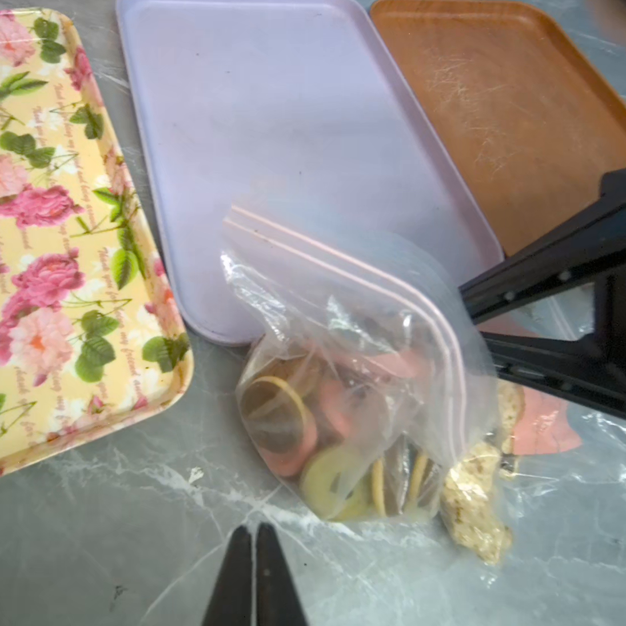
(1) If I add a logo on one half, which half makes it overlap the part of the brown tray at (x=533, y=122), left or right?
Solution: right
(2) Suppose the brown tray at (x=533, y=122) moved straight down the image without any sideways drift. Would it end up in the left half of the frame?
Solution: no
